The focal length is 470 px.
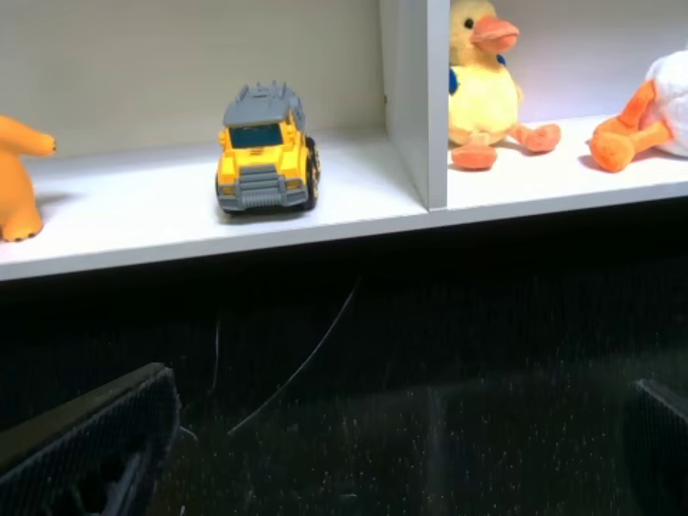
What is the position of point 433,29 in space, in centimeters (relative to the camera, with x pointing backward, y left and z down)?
(-24.3, -4.8, -12.1)

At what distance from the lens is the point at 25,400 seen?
32.7 cm

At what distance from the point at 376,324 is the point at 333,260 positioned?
10.1 cm

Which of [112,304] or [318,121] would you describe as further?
[318,121]

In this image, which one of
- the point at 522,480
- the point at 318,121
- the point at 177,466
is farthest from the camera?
the point at 318,121

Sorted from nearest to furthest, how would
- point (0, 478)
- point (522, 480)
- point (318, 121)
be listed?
point (0, 478), point (522, 480), point (318, 121)

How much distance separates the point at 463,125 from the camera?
350 mm

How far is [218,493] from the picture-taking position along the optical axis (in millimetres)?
250

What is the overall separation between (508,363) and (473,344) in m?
0.027

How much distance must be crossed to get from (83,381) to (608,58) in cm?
49.5

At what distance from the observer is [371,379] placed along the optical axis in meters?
0.306

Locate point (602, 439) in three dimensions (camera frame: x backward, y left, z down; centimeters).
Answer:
(-24.7, -14.4, 10.1)

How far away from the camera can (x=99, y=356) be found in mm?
357

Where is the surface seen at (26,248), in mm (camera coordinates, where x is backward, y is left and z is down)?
(-310, 203, -6)

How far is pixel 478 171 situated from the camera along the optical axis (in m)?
0.336

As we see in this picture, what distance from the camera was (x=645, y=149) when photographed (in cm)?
33.5

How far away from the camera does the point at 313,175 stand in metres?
0.319

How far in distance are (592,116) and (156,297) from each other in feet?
1.406

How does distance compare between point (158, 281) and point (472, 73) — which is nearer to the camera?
point (472, 73)

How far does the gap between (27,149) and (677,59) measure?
1.476 feet

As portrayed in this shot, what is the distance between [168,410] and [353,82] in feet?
1.290

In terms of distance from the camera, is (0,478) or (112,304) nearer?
(0,478)

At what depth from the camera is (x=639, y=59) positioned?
0.394 m
